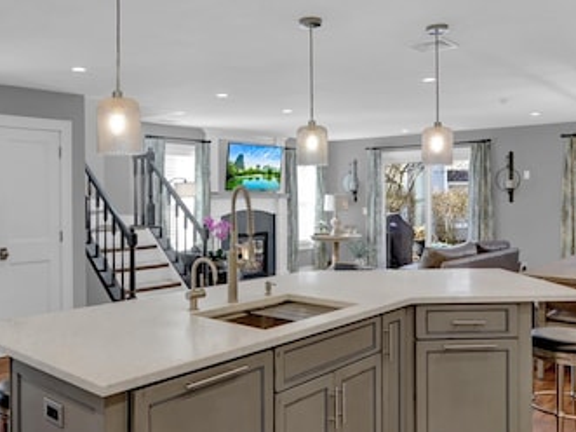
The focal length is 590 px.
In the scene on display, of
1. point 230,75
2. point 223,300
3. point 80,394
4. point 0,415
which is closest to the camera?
point 80,394

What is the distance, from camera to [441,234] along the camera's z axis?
10021mm

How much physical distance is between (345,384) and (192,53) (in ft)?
8.48

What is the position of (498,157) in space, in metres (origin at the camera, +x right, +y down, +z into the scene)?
(3.12, -0.88, 8.90)

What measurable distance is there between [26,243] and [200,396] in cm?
391

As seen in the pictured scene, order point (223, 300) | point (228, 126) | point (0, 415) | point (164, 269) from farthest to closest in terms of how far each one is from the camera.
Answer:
1. point (228, 126)
2. point (164, 269)
3. point (223, 300)
4. point (0, 415)

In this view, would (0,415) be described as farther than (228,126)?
No

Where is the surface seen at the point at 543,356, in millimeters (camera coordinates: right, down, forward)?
(1371, 747, 3283)

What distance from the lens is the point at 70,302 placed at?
5.57 m

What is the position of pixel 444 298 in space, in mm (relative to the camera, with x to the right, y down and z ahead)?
(763, 400, 2955)

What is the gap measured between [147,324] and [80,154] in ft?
12.1

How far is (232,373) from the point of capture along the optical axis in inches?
79.9

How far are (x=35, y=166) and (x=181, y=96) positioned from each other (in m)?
1.55

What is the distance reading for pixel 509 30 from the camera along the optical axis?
3.61 meters

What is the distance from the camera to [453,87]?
552cm

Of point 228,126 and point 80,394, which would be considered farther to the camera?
point 228,126

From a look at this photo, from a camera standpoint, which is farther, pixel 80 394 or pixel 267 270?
pixel 267 270

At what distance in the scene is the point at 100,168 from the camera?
708 cm

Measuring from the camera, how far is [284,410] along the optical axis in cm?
226

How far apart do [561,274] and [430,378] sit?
230 centimetres

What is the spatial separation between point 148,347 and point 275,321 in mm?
915

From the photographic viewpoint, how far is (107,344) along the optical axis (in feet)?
6.79

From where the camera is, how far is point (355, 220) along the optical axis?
34.5 ft
